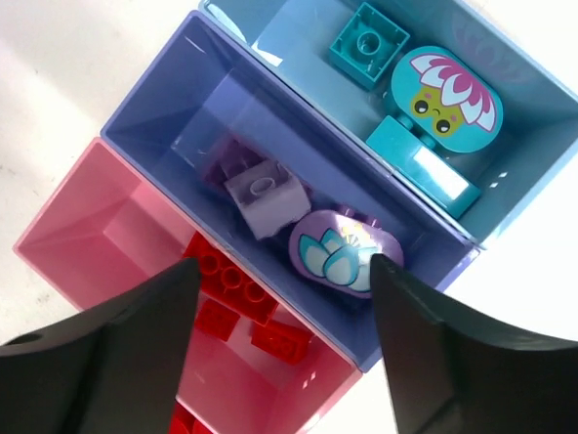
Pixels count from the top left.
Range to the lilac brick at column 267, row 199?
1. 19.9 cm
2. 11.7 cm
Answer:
1.
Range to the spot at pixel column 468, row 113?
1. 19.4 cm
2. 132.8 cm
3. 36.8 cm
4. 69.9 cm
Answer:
1.
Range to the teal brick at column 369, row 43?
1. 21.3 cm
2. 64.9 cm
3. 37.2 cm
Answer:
1.
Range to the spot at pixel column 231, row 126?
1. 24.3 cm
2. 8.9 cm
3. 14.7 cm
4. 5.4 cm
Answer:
1.
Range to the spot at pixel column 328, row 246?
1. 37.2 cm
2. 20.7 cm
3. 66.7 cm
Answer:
2.
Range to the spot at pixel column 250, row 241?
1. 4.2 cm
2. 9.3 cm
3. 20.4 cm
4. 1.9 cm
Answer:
3.
